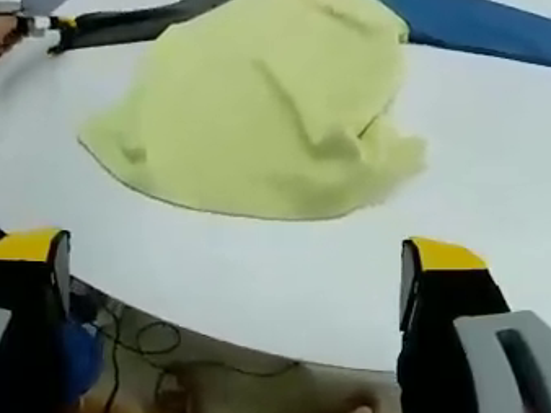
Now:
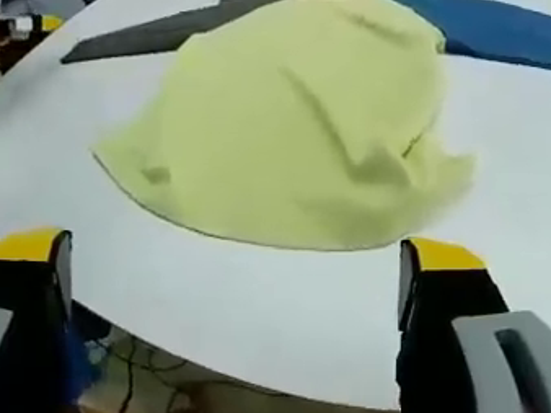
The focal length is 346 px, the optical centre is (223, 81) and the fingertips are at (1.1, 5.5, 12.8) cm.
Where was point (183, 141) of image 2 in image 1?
[160, 124]
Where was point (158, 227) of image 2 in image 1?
[137, 201]
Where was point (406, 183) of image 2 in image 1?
[359, 160]
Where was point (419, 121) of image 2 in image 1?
[376, 106]
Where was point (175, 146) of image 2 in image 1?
[153, 128]
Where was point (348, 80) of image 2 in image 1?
[313, 68]
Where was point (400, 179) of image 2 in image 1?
[353, 157]
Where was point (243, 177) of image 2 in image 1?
[213, 155]
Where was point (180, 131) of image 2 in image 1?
[157, 115]
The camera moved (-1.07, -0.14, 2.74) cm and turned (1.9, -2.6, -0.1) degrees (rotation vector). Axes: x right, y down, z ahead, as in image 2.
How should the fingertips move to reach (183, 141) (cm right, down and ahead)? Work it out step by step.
In image 1: (160, 124)
Lens distortion: small
Without the rotation = (160, 124) rotated by (-1.9, 2.6, 0.1) degrees = (176, 135)
Parallax in x = 176 - 183 = -7 px, too small to triangulate
Depth by eye ≈ 31.6 cm
Right of the camera = (x - centre x) × depth / focal length = (183 - 223) × 31.6 / 346 = -3.7 cm
Down from the camera = (y - centre y) × depth / focal length = (141 - 81) × 31.6 / 346 = 5.5 cm
From the fingertips = (right, down, depth) - fingertips = (-3.7, 5.5, 31.6) - (1.1, 5.5, 12.8) = (-4.8, 0.0, 18.8) cm
Would the fingertips close on that exact spot? no
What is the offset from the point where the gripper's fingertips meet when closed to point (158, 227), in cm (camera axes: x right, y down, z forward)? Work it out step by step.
In image 1: (137, 201)
Lens distortion: too large to triangulate
Depth by eye ≈ 25.2 cm
Right of the camera ≈ -5.1 cm
Down from the camera ≈ 11.5 cm
From the fingertips = (right, down, depth) - fingertips = (-5.1, 11.5, 25.2) - (1.1, 5.5, 12.8) = (-6.2, 6.0, 12.4) cm
Would the fingertips close on that exact spot? no
